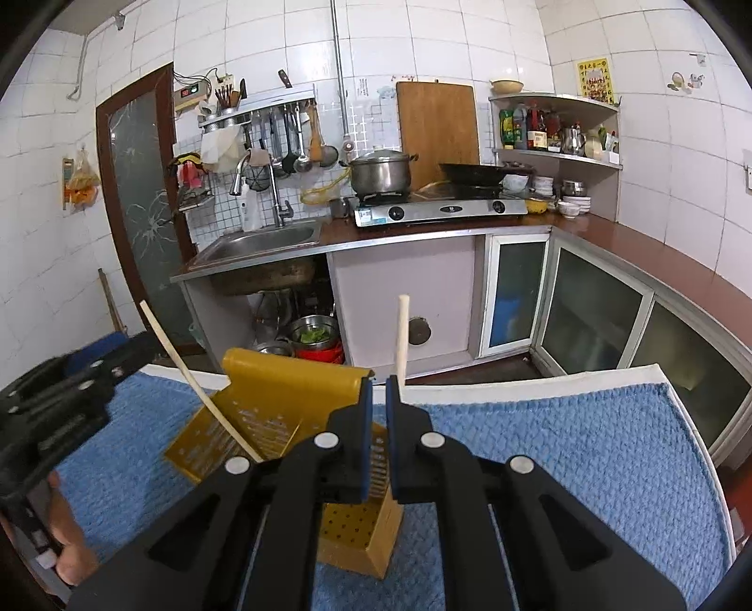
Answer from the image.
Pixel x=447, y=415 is 0 centimetres above the tabletop.
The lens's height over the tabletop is 28 centimetres.
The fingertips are 18 centimetres off the tabletop.
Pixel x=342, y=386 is 16 centimetres above the tabletop.
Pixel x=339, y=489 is 21 centimetres above the tabletop.
